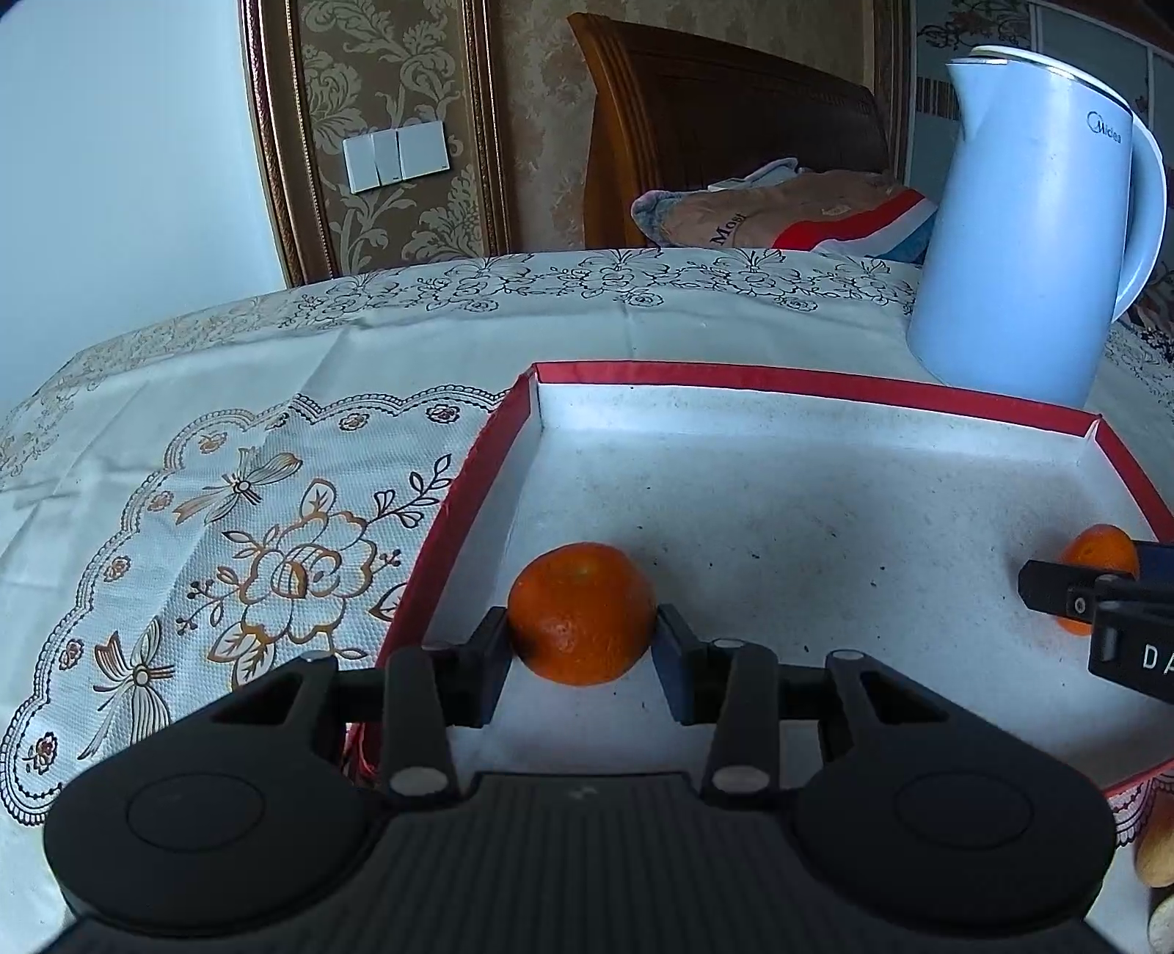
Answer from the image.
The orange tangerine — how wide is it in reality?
39 millimeters
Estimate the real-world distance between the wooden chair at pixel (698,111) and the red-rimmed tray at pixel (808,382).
1127 millimeters
